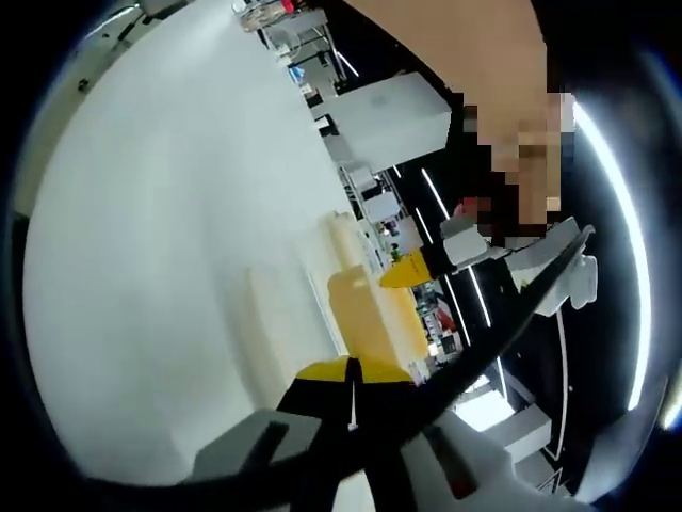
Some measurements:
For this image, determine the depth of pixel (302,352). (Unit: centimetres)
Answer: roughly 18 cm
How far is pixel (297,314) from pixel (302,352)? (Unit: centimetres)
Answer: roughly 4 cm
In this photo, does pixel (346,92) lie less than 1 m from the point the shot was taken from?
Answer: no
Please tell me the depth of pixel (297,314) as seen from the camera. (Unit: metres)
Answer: roughly 0.21 m
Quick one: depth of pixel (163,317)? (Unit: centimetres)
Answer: roughly 7 cm
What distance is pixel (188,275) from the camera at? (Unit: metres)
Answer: roughly 0.10 m
